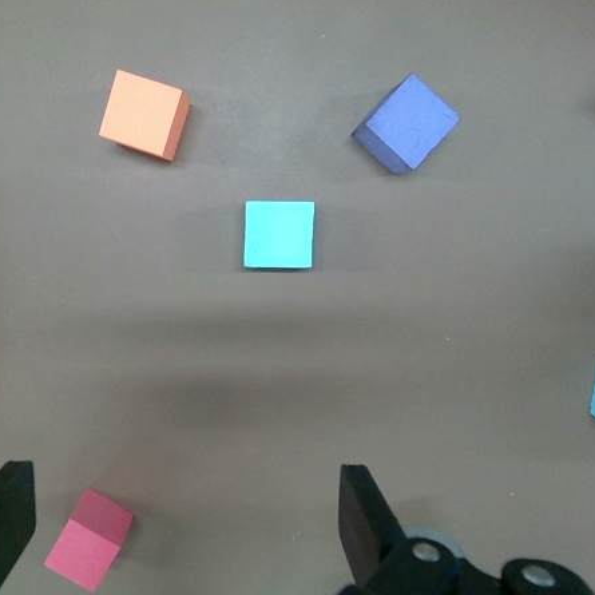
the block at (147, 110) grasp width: 7.1 centimeters
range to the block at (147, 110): 45.0 centimeters
